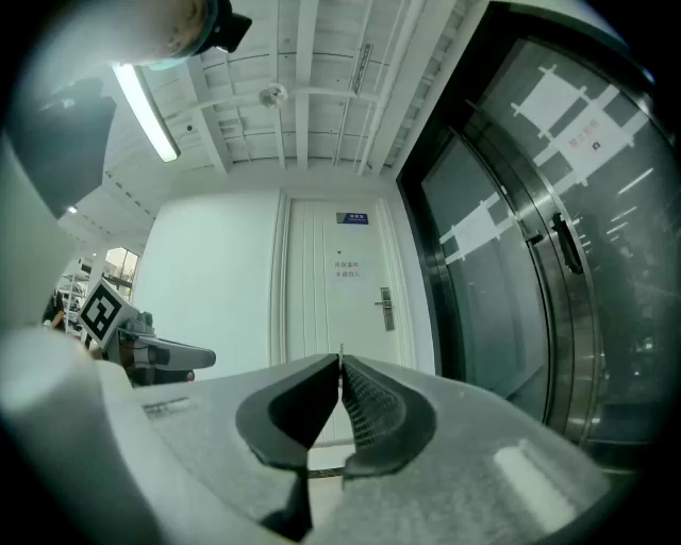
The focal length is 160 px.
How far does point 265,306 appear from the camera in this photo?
3.339 ft

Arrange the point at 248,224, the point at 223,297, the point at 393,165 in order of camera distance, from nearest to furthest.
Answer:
1. the point at 223,297
2. the point at 248,224
3. the point at 393,165

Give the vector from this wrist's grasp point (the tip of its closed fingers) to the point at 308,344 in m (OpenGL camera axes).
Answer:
(-0.227, -0.447, -0.921)

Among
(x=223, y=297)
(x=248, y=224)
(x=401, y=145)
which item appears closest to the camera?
(x=223, y=297)

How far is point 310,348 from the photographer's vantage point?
3.350 feet

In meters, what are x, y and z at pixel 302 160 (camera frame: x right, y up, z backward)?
(-0.397, 1.117, -1.400)

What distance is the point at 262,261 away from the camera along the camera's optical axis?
3.641ft

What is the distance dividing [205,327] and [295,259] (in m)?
0.831

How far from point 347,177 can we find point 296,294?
1274 mm

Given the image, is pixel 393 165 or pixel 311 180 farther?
pixel 393 165

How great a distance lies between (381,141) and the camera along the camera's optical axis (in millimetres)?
1313

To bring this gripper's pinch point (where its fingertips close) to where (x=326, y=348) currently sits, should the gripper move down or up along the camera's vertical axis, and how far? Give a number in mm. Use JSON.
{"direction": "down", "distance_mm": 480}

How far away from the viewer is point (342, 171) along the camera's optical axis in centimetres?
154.3

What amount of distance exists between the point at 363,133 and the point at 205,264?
6.000 feet

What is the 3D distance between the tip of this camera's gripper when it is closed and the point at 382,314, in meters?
1.139

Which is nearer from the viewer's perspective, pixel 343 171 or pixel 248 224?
pixel 248 224

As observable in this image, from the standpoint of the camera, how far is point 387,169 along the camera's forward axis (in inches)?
66.39

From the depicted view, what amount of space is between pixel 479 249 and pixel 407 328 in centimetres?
74.3

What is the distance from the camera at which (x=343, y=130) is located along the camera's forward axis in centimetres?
124.3

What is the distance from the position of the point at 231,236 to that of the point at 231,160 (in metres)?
1.055

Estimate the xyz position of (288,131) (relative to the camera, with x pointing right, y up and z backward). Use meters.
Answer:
(-0.511, 1.340, -1.205)

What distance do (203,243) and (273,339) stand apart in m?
0.976

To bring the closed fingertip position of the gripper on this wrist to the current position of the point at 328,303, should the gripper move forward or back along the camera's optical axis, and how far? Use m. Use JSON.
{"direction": "forward", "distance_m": 1.029}

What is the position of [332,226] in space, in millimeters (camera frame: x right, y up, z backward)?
(-83, 384, -1336)

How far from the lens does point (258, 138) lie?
1.232 meters

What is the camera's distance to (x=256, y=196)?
4.230 ft
